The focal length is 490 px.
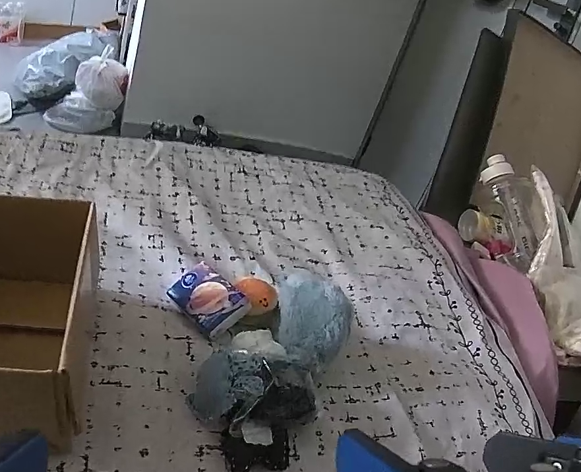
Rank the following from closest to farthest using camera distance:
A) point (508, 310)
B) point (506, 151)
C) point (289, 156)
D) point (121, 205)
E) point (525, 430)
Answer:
point (525, 430)
point (121, 205)
point (508, 310)
point (506, 151)
point (289, 156)

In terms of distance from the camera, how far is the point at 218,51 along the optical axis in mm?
1566

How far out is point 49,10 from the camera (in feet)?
7.434

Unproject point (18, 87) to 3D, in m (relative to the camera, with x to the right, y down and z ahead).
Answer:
(-0.983, -0.602, 1.592)

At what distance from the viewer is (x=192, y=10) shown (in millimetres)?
1450

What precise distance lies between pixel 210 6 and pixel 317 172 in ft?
3.177

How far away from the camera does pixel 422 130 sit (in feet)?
5.271

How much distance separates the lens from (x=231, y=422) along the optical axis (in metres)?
0.353

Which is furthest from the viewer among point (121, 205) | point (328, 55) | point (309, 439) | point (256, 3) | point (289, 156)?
point (289, 156)

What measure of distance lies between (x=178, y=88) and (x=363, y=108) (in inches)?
27.38

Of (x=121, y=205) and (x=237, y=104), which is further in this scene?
(x=237, y=104)

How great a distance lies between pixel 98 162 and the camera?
25.10 inches

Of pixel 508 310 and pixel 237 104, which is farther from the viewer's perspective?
pixel 237 104

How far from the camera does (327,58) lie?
1.684m

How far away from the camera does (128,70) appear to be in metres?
1.585

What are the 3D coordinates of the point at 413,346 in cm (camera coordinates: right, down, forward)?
(14.4, 12.1, 54.3)

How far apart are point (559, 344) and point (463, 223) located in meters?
0.306

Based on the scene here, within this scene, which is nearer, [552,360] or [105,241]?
[105,241]

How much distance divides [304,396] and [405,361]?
0.189 meters

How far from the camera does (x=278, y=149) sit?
71.80 inches

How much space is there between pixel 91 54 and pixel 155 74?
26.6cm

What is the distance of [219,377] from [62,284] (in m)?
0.183

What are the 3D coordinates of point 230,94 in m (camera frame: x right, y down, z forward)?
(-0.194, -0.502, 1.674)
